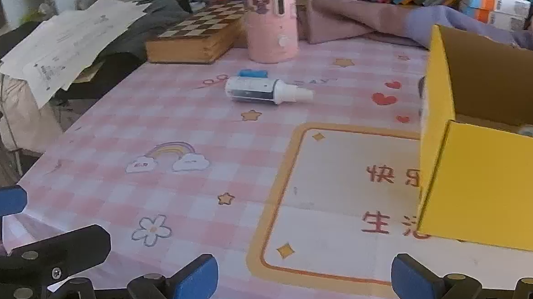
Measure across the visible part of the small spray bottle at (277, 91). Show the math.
Physical span ≈ 11.8 cm
Opposite edges: (225, 86), (313, 96)
Span in pixels = √((313 − 225)² + (96 − 86)²) = 89 px
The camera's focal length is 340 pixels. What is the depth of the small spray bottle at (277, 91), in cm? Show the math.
Distance = focal length × physical span ÷ span in pixels = 340 × 11.8 ÷ 89 = 45.1 cm
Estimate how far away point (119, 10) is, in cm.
66.1
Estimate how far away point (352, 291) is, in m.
0.248
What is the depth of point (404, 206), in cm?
30.6
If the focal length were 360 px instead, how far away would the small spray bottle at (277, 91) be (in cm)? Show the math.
Distance = focal length × physical span ÷ span in pixels = 360 × 11.8 ÷ 89 = 47.7 cm
